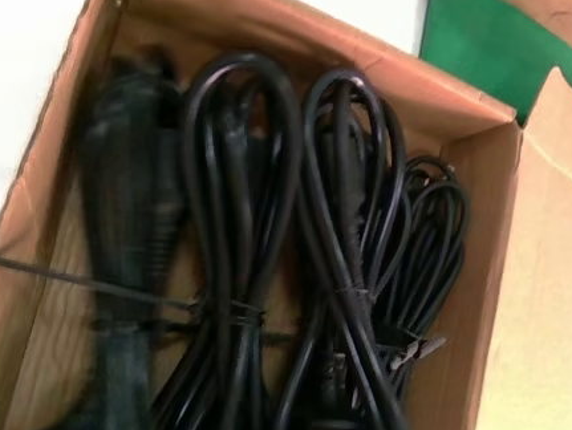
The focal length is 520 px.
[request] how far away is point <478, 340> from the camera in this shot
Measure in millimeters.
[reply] ~237 mm
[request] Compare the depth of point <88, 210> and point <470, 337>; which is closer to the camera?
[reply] point <88, 210>
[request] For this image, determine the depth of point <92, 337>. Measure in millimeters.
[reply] ~204 mm
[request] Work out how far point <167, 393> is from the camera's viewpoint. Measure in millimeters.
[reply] ~192 mm
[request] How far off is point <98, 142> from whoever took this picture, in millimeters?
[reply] ~196 mm
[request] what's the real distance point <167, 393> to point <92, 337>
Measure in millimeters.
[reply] ~38 mm
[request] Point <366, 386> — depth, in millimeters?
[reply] ~186 mm
